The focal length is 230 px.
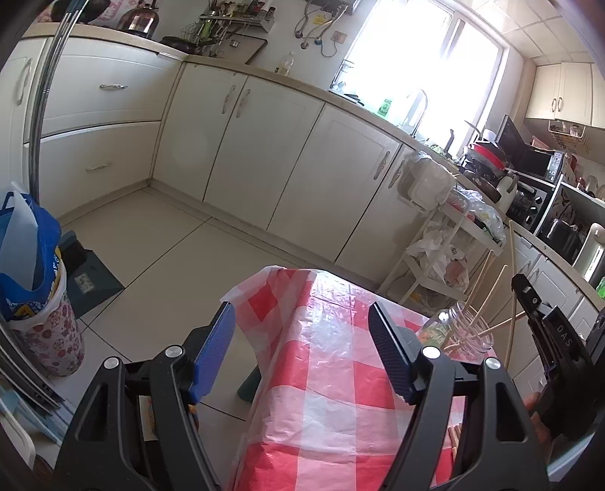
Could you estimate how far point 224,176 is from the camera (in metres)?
1.047

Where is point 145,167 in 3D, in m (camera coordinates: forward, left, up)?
(1.001, 0.839, 0.420)

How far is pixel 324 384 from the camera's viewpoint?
195 millimetres

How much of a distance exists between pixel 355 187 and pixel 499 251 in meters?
0.737

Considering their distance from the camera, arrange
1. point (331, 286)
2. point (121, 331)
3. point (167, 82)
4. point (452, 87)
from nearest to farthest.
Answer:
point (331, 286), point (121, 331), point (167, 82), point (452, 87)

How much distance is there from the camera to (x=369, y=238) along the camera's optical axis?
108.0 centimetres

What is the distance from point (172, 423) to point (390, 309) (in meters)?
0.370

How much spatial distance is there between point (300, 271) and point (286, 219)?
2.485ft

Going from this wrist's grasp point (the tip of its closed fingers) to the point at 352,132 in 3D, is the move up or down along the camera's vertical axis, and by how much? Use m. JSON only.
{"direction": "up", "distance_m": 0.512}

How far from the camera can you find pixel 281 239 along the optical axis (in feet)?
3.818

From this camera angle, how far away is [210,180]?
1.066m

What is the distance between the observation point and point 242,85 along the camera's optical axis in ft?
2.744

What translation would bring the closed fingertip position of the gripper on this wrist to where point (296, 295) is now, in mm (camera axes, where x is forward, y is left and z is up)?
(209, 6, -39)

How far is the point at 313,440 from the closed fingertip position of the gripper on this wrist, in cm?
12.3

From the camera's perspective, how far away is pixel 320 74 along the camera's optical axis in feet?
3.922

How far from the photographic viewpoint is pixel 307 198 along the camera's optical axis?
1.047 m

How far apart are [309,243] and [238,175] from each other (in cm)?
47.6

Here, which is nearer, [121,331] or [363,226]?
[121,331]

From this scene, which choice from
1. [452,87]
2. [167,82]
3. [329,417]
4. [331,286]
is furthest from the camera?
[452,87]

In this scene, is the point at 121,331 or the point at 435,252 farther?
the point at 435,252

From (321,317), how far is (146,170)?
125.5cm

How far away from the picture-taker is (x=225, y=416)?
0.454m

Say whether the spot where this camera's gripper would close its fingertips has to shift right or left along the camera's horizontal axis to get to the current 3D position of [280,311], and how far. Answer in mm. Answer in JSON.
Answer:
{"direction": "left", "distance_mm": 34}

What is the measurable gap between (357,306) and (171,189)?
1.189 meters

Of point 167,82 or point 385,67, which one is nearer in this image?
point 167,82

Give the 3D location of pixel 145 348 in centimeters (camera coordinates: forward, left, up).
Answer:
(49.0, 42.8, -28.3)

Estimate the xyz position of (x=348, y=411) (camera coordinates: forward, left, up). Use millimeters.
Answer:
(176, -45, -157)
